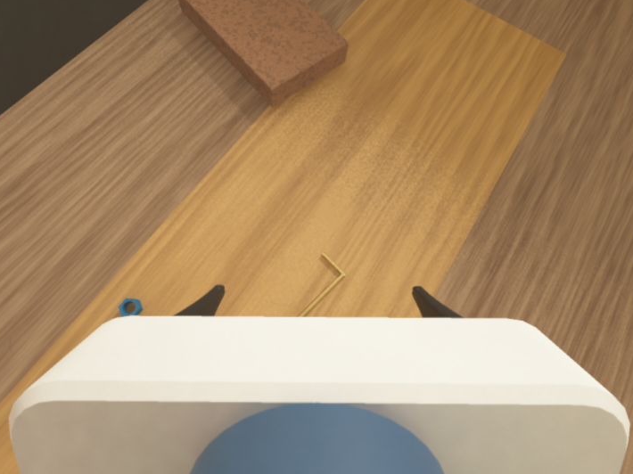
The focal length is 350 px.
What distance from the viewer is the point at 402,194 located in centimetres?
30.2

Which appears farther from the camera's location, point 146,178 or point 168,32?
point 168,32

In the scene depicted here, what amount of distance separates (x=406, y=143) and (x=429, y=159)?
2.5 cm

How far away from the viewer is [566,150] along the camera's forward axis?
0.332 m

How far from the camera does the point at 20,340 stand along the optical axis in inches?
9.58

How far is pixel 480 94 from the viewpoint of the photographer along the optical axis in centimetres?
34.5

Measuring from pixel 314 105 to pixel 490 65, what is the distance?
0.619 ft

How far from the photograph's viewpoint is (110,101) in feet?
1.018

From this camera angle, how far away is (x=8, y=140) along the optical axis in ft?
0.954

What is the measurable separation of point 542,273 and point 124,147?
0.362 m

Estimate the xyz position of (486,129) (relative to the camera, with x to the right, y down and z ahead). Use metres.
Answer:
(0.159, -0.100, 0.332)

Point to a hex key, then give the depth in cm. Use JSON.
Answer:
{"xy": [327, 288], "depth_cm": 26.8}

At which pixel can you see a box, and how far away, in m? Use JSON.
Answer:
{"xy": [268, 40], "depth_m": 0.315}

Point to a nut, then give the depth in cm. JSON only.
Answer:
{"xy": [125, 305], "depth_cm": 25.2}

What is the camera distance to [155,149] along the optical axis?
0.299 meters

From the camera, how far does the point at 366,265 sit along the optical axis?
280mm

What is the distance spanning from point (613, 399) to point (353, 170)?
260 mm

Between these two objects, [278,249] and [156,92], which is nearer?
[278,249]

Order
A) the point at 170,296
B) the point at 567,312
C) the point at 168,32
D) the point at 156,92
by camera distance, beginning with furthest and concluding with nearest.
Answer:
the point at 168,32 > the point at 156,92 > the point at 567,312 > the point at 170,296

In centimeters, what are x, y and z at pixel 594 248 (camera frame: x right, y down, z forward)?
(23.6, 1.0, 30.1)
